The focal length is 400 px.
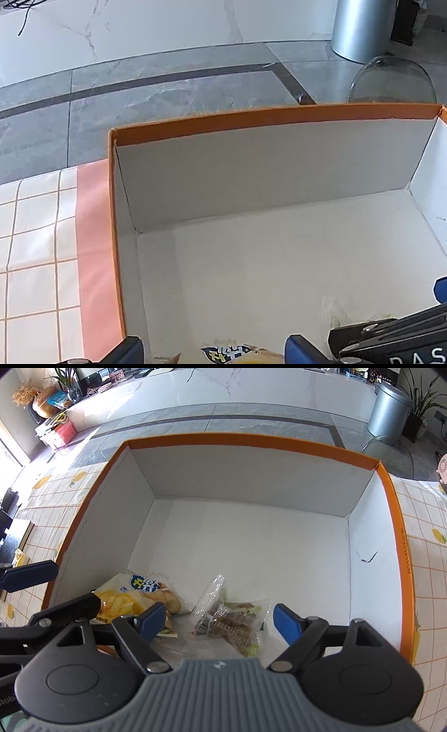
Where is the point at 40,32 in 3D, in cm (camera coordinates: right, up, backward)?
(-67.9, 59.7, -131.3)

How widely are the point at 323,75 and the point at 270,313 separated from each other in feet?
4.269

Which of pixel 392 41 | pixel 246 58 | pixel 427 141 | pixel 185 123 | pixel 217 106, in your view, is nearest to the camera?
pixel 185 123

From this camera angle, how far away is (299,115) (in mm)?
302

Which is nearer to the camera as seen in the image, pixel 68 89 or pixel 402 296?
pixel 402 296

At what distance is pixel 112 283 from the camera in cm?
31.1

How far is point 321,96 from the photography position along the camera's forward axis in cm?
132.6

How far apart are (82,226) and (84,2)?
124.8cm

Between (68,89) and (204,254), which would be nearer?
(204,254)

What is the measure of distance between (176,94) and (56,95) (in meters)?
0.446

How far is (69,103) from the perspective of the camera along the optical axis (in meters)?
1.290

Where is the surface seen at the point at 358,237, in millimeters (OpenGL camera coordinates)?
(127, -49, -352)

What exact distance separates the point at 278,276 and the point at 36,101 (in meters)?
1.287

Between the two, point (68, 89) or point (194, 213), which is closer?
point (194, 213)

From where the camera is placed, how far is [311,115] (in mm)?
305

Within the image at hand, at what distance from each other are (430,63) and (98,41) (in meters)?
1.472

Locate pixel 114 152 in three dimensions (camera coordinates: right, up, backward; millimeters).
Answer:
(-74, 21, -264)

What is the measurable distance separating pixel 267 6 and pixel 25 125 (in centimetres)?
103.6

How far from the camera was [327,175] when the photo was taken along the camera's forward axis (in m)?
0.355

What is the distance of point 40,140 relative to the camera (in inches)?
45.10

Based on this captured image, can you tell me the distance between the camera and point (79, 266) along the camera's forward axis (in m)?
0.322

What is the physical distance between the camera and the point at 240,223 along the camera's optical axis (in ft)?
1.179

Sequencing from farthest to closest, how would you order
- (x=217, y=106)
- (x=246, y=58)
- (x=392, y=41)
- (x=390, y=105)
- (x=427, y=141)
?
1. (x=392, y=41)
2. (x=246, y=58)
3. (x=217, y=106)
4. (x=427, y=141)
5. (x=390, y=105)
